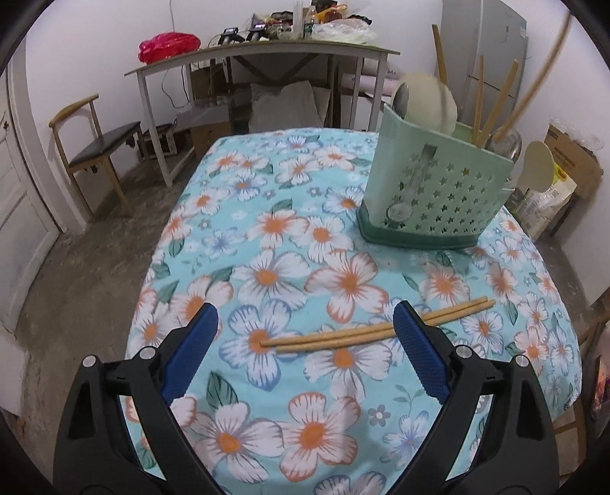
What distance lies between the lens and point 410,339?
0.296 feet

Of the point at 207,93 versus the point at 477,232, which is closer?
the point at 477,232

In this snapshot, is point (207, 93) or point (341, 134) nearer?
point (341, 134)

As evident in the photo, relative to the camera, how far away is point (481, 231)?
0.819 ft

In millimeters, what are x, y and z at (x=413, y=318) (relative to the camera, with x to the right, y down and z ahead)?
(48, 34, 94)

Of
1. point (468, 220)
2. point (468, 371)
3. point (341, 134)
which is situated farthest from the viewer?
point (341, 134)

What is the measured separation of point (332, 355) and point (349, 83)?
181.6 cm

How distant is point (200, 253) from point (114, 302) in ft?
2.662

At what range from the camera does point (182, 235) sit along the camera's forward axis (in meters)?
0.251

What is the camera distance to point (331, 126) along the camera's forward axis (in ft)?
5.054

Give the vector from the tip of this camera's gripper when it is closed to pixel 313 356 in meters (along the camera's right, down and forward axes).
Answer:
(0.006, 0.053, 0.034)

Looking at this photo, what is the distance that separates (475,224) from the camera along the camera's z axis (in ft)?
0.758

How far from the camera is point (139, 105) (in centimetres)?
121.0

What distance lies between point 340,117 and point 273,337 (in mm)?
1780

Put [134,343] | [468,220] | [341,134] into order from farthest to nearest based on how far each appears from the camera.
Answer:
1. [341,134]
2. [468,220]
3. [134,343]

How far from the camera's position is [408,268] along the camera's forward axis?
224mm

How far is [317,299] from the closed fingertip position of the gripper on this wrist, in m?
0.069

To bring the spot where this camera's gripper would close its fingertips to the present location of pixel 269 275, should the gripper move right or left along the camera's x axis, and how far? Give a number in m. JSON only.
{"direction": "left", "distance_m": 0.032}

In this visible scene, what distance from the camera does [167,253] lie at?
23.4cm

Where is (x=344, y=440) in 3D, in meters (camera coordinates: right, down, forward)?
(0.027, 0.141, 0.120)

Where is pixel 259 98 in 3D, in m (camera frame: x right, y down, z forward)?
(-0.272, -0.822, 1.133)

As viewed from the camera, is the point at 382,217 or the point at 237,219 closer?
the point at 382,217

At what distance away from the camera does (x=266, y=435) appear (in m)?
0.121

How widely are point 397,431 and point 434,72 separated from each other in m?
2.575

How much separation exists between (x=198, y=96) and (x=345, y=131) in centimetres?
154.0

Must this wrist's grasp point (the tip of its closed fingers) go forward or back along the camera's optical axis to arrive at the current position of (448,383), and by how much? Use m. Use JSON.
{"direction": "back", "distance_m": 0.075}

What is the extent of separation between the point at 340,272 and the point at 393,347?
8.3 centimetres
